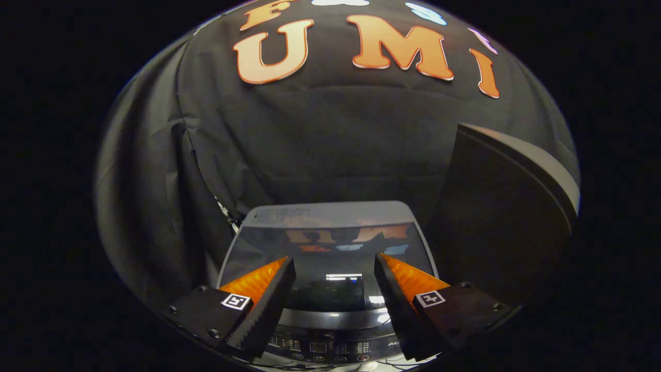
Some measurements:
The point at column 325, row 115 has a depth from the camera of 20 in.
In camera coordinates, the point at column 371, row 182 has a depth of 25 in.
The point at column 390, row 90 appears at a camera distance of 17 in.
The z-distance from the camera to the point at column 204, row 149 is 20 in.
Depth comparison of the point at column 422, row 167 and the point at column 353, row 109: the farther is the point at column 422, row 167.
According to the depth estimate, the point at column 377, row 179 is 24 in from the camera.
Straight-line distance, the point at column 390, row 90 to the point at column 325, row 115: 9 in.
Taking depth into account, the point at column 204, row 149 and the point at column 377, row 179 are 28 in apart.
